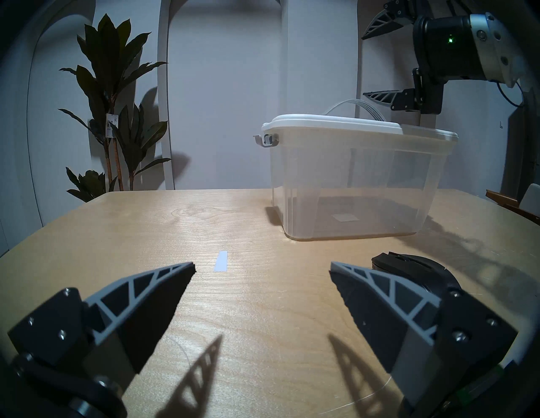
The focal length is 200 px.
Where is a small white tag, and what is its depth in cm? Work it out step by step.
Pixel: (340, 216)
Edge pixels: (334, 218), (356, 217)
Span in the image = sqrt((356 - 334)^2 + (218 - 217)^2) = 22 px
True span: about 3.3 cm
Depth = focal length * true span / span in the image = 200 * 3.3 / 22 = 30.0 cm
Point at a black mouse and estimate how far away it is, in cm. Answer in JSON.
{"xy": [420, 270], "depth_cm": 17.1}
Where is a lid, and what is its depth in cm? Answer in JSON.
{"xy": [284, 121], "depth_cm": 23.8}
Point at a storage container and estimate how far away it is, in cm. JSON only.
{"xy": [349, 177], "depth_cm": 27.1}
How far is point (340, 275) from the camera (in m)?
0.10
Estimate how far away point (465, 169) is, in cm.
170.9
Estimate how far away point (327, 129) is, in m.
0.24
